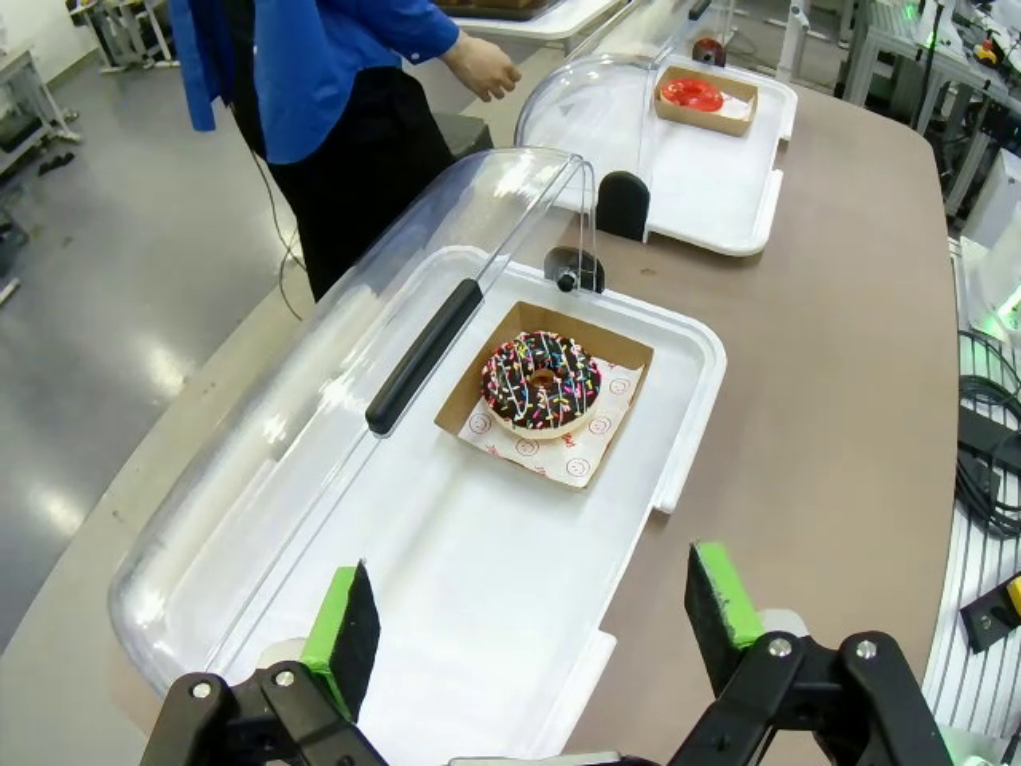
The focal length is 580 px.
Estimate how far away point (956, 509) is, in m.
0.538
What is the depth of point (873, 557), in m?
0.388
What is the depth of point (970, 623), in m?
0.454
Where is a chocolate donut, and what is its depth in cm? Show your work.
Position in the image: (540, 379)
Endpoints: (500, 348), (581, 420)
Size in the image = sqrt((581 - 500)^2 + (420 - 348)^2) = 108 px
Actual size: about 8.8 cm
Distance = focal length * actual size / size in the image = 580 * 8.8 / 108 = 47.3 cm
